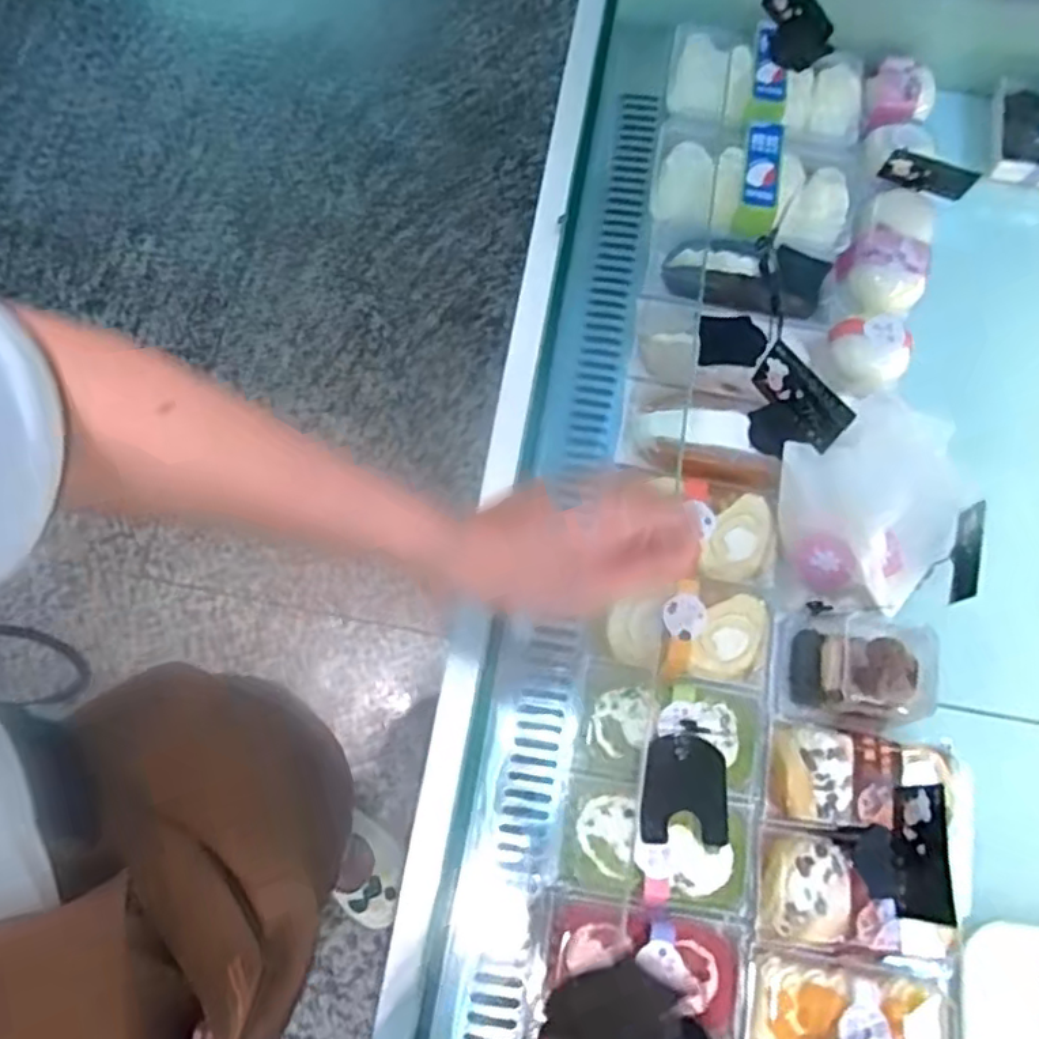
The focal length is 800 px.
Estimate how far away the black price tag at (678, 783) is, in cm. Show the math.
Opposite edges: (663, 736), (663, 845)
Actual size ~ 8.6 cm
Size in the image = 845 - 736 = 109 px
Depth = focal length * actual size / size in the image = 800 * 8.6 / 109 = 63.1 cm
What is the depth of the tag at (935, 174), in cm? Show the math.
Opposite edges: (883, 163), (971, 189)
Actual size ~ 9.4 cm
Size in the image = sqrt((971 - 883)**2 + (189 - 163)**2) = 92 px
Depth = focal length * actual size / size in the image = 800 * 9.4 / 92 = 81.7 cm
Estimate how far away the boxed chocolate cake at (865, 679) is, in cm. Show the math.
Opposite edges: (773, 672), (937, 672)
Actual size ~ 13.6 cm
Size in the image = 937 - 773 = 164 px
Depth = focal length * actual size / size in the image = 800 * 13.6 / 164 = 66.3 cm
